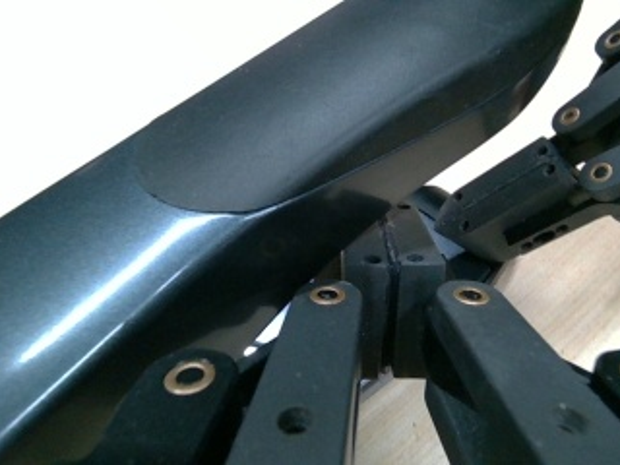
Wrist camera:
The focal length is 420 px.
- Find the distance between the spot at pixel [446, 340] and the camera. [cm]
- 7.0 cm.
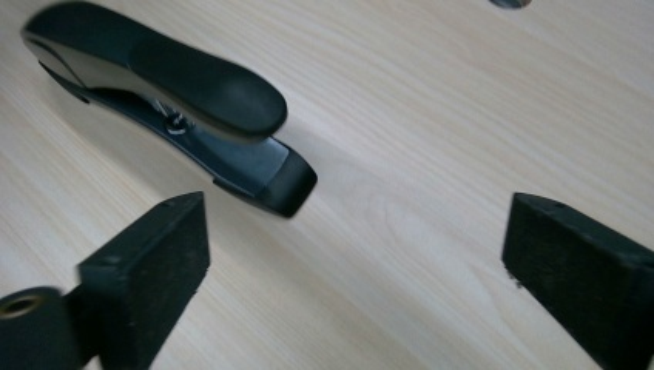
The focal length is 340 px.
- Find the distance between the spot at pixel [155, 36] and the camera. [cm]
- 18.0 cm.
